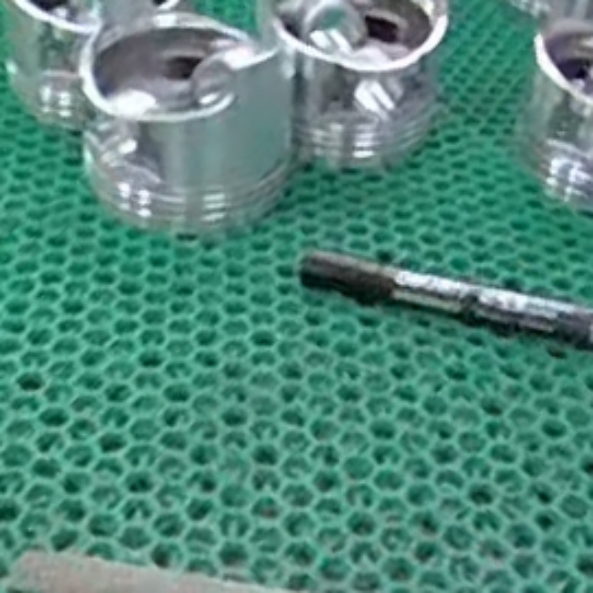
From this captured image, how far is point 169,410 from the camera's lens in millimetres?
439

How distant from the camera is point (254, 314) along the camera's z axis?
1.575 feet

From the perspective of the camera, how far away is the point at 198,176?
0.520 metres

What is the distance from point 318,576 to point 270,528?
0.079ft

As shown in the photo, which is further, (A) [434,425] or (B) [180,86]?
(B) [180,86]

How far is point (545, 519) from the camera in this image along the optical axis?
0.407 metres

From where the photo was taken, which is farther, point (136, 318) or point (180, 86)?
point (180, 86)

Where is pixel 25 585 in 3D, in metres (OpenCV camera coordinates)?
(-0.081, 0.086, 0.382)

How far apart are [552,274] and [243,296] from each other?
129mm

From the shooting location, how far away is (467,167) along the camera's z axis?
57.1cm

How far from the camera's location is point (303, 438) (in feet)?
1.414

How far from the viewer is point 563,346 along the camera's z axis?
0.469m

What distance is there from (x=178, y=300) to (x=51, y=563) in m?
0.130

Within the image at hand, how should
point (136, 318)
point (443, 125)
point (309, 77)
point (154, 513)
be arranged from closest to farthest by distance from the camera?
point (154, 513) → point (136, 318) → point (309, 77) → point (443, 125)

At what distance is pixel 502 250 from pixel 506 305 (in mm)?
57

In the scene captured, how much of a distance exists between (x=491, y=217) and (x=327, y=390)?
13.4cm

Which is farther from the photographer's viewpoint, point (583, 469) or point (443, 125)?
point (443, 125)

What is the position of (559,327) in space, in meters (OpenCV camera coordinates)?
(0.100, 0.012, 0.464)

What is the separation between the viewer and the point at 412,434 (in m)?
0.434

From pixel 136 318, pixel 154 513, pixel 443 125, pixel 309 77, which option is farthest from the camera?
pixel 443 125

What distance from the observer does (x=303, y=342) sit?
0.470 metres

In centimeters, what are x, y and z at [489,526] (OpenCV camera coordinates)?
(6.3, 7.5, 40.4)

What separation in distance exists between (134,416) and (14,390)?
0.147ft
